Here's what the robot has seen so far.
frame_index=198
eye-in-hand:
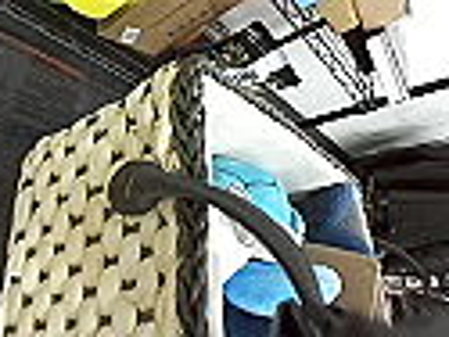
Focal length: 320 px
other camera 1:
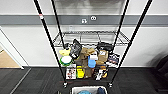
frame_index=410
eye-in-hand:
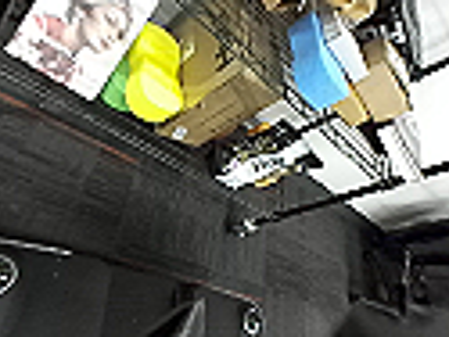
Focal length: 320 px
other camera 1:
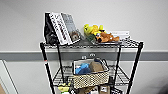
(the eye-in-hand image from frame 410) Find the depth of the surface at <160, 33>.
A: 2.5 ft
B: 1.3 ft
A
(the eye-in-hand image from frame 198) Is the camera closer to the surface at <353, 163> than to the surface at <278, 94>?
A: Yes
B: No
B
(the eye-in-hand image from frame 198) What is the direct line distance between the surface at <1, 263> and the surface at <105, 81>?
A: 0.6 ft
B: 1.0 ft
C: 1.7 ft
C
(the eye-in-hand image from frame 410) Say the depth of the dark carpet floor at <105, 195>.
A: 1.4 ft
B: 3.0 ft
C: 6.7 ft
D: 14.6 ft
B
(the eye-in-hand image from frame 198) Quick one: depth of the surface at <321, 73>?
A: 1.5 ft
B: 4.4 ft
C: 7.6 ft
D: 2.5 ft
B
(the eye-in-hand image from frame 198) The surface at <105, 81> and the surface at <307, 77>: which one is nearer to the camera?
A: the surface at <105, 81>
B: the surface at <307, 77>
A
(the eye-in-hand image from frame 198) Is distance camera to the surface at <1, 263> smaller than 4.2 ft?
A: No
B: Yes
B
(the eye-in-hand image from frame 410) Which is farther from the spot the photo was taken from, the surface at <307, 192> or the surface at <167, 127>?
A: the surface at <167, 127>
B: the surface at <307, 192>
B
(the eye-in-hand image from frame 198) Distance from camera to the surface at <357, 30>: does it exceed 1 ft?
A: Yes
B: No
A
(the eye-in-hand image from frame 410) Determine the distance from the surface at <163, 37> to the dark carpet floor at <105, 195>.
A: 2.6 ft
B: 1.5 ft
B
